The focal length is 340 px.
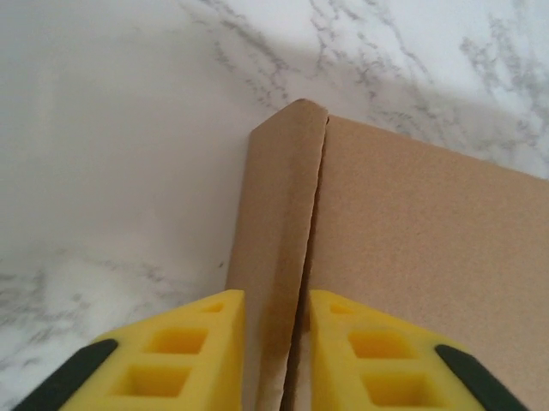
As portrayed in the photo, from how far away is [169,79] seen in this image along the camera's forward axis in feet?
0.388

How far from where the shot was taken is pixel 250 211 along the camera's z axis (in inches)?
4.89

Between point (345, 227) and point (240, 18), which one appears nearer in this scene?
point (345, 227)

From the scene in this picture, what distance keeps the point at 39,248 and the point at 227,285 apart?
0.064 meters

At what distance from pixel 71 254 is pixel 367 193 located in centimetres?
9.5

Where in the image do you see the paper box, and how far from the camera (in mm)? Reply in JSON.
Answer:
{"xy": [429, 274], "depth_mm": 120}

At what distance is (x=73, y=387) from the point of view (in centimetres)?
5.2

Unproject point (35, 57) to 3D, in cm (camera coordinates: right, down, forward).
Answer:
(-6.9, -4.2, 9.6)

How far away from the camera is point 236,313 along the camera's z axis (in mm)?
79

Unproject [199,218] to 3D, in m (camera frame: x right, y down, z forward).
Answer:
(-0.028, 0.006, 0.127)

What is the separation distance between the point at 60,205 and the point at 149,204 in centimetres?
2.7

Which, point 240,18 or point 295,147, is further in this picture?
point 240,18

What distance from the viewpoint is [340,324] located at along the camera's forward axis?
7.2 centimetres

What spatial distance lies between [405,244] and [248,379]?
68 millimetres

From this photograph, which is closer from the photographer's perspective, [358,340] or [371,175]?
[358,340]

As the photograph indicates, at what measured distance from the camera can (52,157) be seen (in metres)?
0.099

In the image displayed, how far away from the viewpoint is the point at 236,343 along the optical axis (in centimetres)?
8.0

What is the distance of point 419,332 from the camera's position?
0.069 metres
